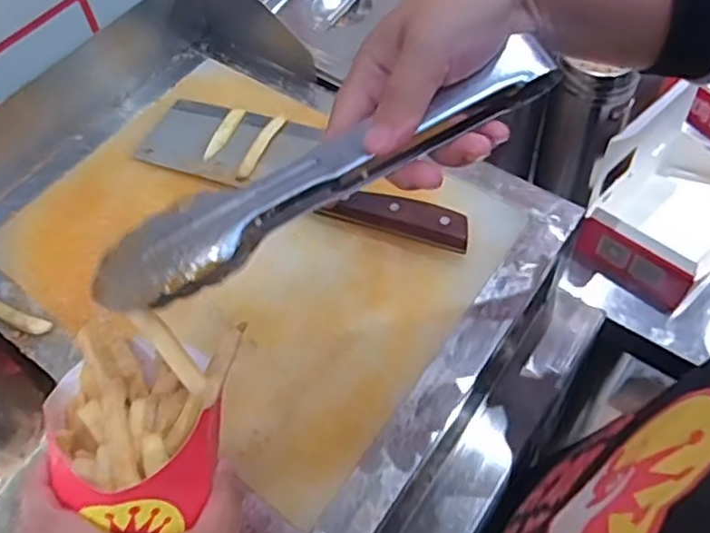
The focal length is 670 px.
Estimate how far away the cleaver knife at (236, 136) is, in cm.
55.7
